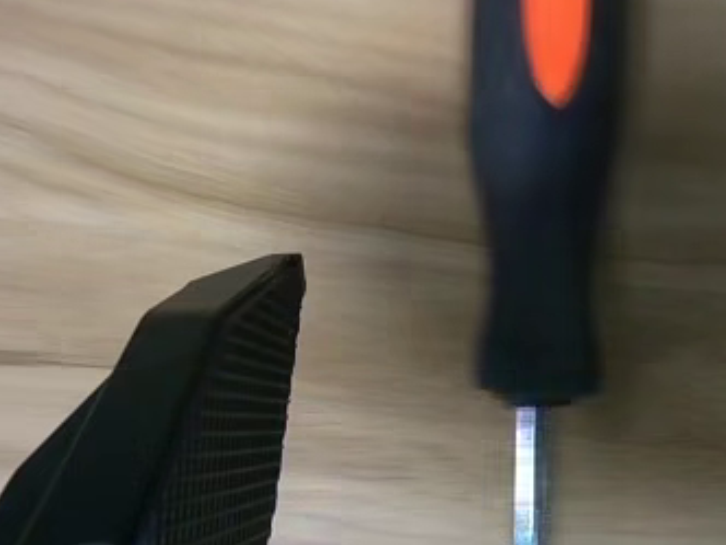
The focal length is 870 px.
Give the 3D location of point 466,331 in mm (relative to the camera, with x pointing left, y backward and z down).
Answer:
(-17, -139, 9)

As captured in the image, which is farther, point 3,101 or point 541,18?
point 3,101

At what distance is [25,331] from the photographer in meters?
0.152

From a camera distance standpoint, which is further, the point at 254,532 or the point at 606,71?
the point at 606,71

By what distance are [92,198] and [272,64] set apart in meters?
0.037

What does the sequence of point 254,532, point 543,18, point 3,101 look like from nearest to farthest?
point 254,532
point 543,18
point 3,101

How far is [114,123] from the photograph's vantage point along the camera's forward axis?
0.486ft

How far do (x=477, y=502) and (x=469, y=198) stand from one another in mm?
48

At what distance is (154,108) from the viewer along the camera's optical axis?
0.483ft

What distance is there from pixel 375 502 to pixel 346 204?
4.7 cm

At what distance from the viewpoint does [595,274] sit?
0.420 ft

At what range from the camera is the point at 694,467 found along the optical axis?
0.429 feet

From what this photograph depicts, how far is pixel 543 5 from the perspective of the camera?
11.9cm

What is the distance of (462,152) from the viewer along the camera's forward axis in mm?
140

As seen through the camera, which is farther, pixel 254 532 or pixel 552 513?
pixel 552 513

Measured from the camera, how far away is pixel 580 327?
12.5 cm

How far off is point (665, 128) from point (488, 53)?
0.034m

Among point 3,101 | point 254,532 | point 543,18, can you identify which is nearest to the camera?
point 254,532

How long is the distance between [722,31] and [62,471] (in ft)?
0.388

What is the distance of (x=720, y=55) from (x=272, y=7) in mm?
75

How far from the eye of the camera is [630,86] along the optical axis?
135 mm

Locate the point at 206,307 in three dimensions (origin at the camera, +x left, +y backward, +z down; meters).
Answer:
(0.014, -0.083, 0.003)

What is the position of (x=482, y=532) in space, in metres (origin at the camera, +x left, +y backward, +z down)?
(-0.019, -0.137, 0.041)
